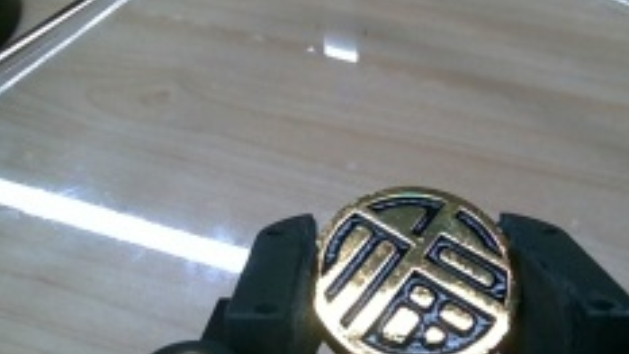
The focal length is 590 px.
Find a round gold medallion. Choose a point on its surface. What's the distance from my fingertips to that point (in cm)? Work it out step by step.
Where the fingertips would meet: at (401, 253), depth ≈ 11.2 cm
Round gold medallion: at (414, 293), depth ≈ 8.5 cm
Ahead = object depth − fingertip depth = 8.5 − 11.2 = -2.7 cm
Right of the fingertips ≈ 0.0 cm
Down from the fingertips ≈ 0.4 cm
Straight-line distance = √(ahead² + right² + down²) = √((-2.7)² + 0.0² + 0.4²) = 2.7 cm
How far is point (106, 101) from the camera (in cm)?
19.5
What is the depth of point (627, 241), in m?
0.166
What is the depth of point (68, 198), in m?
0.173
